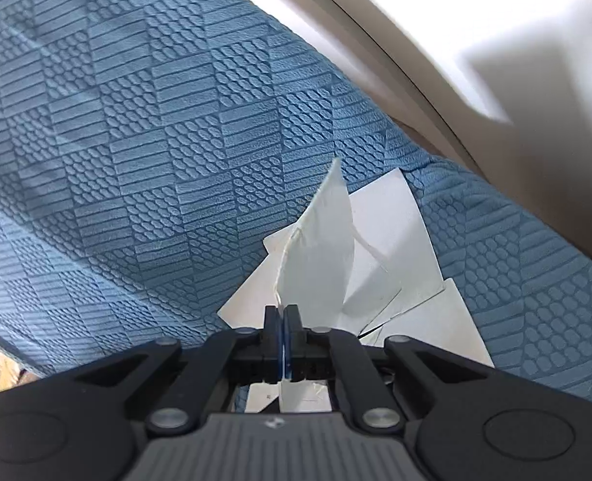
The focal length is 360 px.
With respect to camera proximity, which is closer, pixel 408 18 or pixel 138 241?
pixel 408 18

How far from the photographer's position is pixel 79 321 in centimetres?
45.6

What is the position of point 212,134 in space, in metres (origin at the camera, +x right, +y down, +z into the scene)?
(-0.084, -0.108, 0.347)

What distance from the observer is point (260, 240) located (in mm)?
447

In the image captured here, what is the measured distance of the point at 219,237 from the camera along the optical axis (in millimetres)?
421

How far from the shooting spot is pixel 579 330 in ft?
0.581

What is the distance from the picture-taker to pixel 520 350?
0.207m

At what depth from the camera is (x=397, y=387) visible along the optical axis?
7.9 centimetres

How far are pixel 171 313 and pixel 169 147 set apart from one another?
205mm

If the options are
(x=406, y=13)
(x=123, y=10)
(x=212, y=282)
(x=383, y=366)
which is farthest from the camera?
(x=212, y=282)

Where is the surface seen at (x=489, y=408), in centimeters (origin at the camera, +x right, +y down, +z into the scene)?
(3.7, 3.2, 5.6)

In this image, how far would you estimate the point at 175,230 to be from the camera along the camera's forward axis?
390 millimetres

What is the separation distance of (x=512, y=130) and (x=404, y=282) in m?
0.230

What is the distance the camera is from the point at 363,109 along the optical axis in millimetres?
362

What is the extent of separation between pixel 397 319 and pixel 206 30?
0.318 meters

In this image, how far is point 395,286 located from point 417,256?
34 millimetres

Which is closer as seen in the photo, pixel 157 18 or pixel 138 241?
pixel 157 18
